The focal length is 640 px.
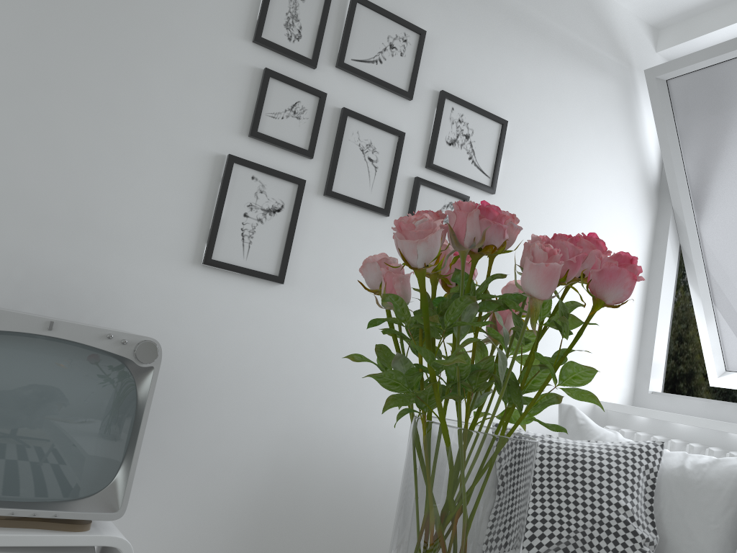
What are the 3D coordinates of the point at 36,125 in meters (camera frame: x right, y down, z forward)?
(-0.78, -0.35, 1.50)

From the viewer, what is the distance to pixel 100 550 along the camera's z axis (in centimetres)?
133

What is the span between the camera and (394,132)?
1.99m

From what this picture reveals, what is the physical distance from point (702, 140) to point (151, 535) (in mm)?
2326

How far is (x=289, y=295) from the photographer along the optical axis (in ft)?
5.95

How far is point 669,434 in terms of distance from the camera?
2.22 meters

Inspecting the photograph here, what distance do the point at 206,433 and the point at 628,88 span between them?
82.3 inches

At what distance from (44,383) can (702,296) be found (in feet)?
7.97

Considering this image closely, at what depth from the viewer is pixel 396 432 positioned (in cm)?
198

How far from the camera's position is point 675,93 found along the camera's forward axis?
2.48 m

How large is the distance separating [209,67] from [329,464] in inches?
45.8

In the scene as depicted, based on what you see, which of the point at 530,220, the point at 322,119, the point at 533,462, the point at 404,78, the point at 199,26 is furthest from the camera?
the point at 530,220

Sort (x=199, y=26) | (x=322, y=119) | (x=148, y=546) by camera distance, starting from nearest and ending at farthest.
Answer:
(x=148, y=546), (x=199, y=26), (x=322, y=119)

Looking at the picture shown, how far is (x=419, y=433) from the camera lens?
795mm

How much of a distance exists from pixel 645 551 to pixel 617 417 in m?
0.91

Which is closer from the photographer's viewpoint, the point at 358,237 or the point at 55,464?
the point at 55,464

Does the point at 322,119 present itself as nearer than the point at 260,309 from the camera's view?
No

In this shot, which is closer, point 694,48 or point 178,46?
point 178,46

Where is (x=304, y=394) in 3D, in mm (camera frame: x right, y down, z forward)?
(-182, 337, 1826)

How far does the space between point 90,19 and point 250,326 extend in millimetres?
869

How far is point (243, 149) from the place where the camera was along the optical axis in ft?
5.76

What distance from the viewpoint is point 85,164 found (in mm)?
1553

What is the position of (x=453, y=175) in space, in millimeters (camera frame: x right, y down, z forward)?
(281, -333, 2100)
